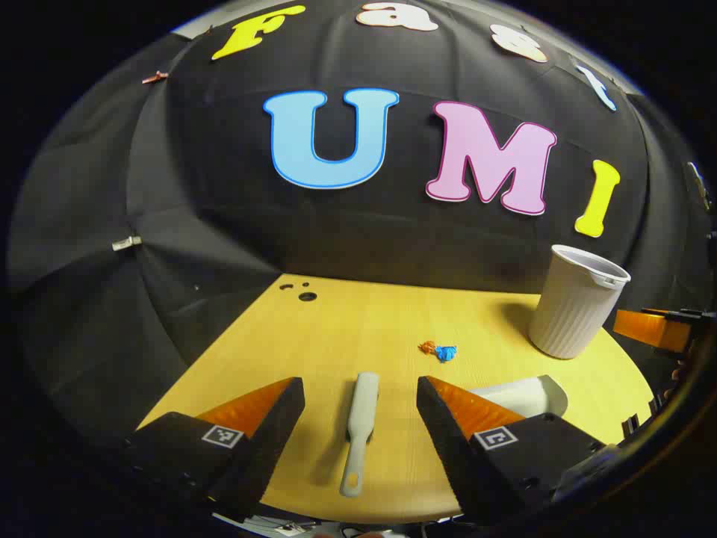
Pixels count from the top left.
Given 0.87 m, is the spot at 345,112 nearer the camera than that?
yes
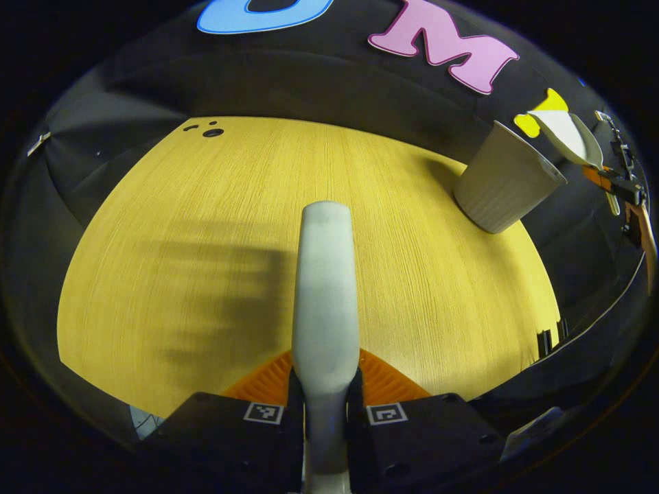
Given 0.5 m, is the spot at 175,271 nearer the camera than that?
yes
